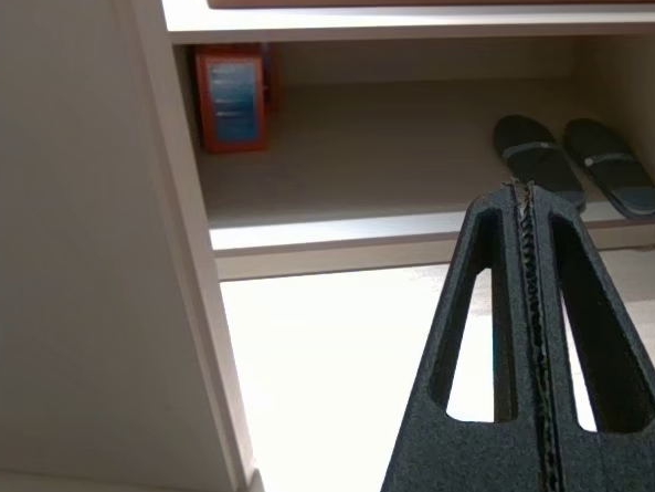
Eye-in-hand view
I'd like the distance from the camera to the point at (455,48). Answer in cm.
143 cm
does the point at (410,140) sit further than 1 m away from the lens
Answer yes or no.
Yes
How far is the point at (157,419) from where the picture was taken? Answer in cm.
83 cm
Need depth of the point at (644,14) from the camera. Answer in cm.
94 cm
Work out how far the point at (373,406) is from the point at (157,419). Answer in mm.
301 mm
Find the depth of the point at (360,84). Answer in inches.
57 in
